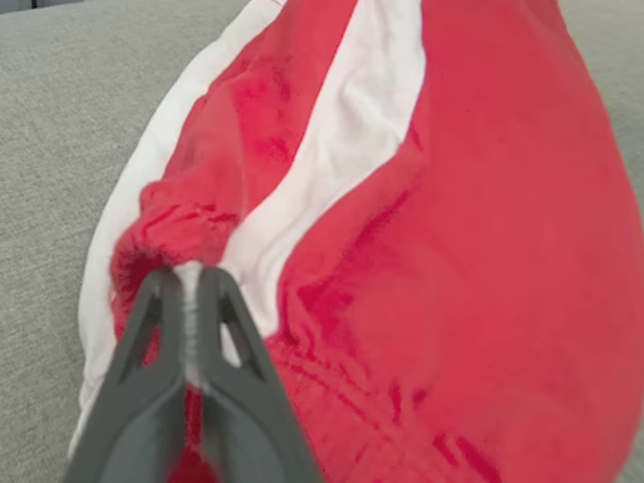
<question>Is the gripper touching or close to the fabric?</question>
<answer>Yes, it is.</answer>
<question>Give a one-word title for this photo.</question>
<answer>Fabric</answer>
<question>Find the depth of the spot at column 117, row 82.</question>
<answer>around 27.6cm</answer>
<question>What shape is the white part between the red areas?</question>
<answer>It is a long, slightly curved strip.</answer>
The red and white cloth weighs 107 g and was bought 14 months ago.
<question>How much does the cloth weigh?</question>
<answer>107 g</answer>
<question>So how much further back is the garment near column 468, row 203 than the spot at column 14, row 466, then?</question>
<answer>around 7.0cm</answer>
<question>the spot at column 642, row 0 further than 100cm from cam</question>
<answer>no</answer>
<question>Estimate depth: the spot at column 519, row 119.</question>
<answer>around 25.3cm</answer>
